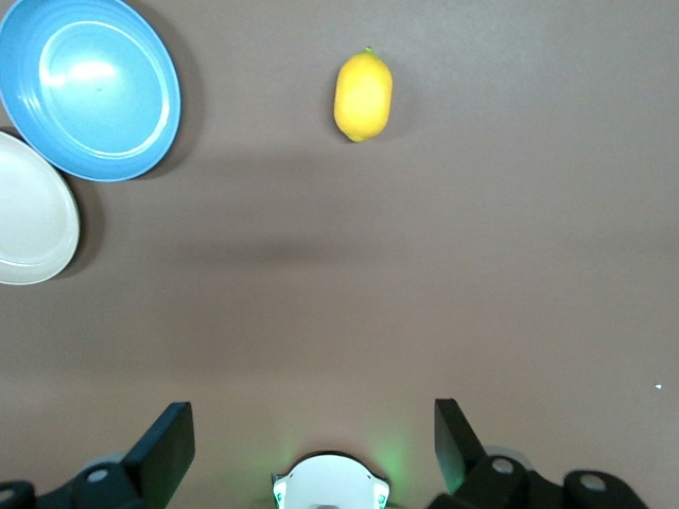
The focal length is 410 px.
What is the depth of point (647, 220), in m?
0.494
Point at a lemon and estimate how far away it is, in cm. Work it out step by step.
Location: (364, 80)
Endpoints: (359, 141), (367, 46)
Span in the image = √((367 - 359)² + (141 - 46)²) = 95 px
Real span ≈ 9.4 cm
Distance = focal length · real span / span in the image = 410 · 9.4 / 95 = 40.6 cm
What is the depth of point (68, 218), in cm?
50.0
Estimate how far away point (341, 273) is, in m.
0.534
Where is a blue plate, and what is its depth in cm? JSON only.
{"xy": [90, 84], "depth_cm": 45.2}
